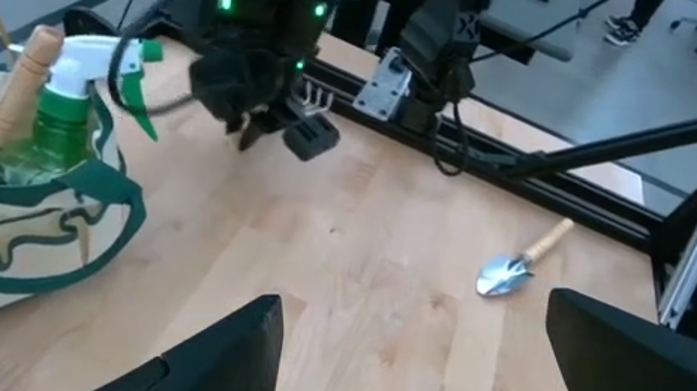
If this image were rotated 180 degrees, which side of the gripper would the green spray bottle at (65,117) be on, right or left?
right
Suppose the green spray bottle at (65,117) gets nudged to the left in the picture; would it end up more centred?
no
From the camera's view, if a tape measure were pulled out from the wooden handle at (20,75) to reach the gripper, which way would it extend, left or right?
right
